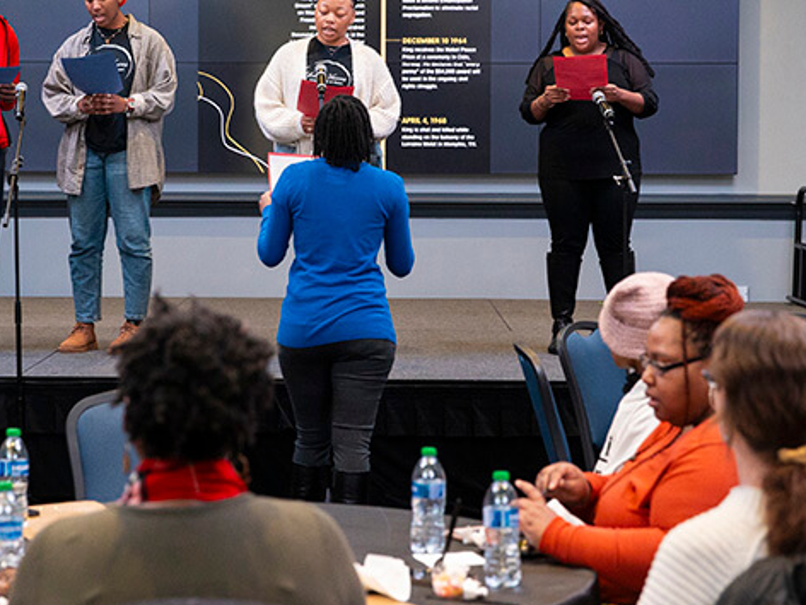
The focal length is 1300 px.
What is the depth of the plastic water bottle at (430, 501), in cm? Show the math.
Edge pixels: (429, 446), (427, 555)
Actual size ≈ 21.8 cm
Size in the image = sqrt((429 - 427)^2 + (555 - 446)^2) = 109 px
Distance = focal length * actual size / size in the image = 1300 * 21.8 / 109 = 260.0 cm
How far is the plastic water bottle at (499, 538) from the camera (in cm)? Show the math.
Edge pixels: (501, 470), (502, 590)
Actual size ≈ 21.9 cm
Size in the image = sqrt((502 - 501)^2 + (590 - 470)^2) = 120 px
Distance = focal length * actual size / size in the image = 1300 * 21.9 / 120 = 237.2 cm
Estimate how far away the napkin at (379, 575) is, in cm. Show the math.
Edge pixels: (354, 565), (411, 584)
Actual size ≈ 10.7 cm
Size in the image = sqrt((411 - 354)^2 + (584 - 565)^2) = 60 px
Distance = focal length * actual size / size in the image = 1300 * 10.7 / 60 = 231.8 cm
